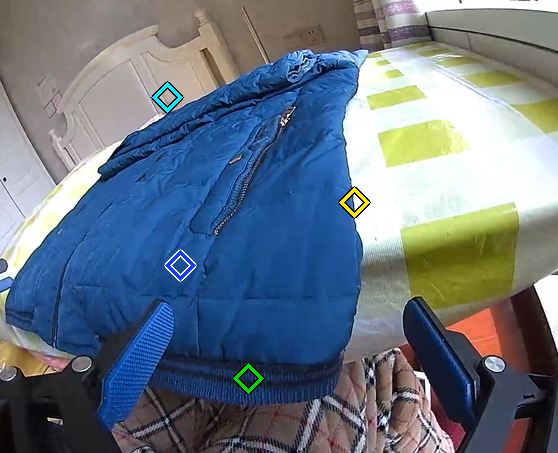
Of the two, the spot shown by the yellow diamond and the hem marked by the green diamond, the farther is the spot shown by the yellow diamond.
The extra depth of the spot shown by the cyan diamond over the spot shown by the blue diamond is 1.248 metres.
